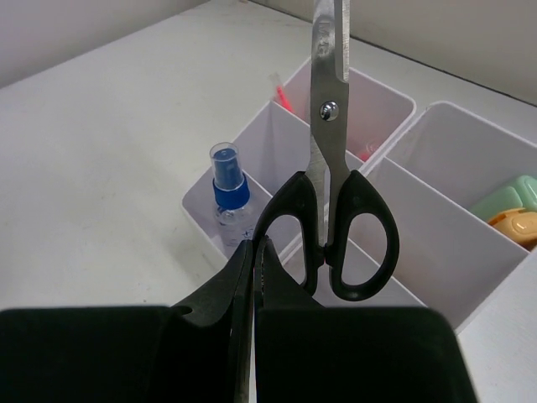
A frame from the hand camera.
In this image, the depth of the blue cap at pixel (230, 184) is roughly 0.20 m.
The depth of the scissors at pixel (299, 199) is 0.13 m.
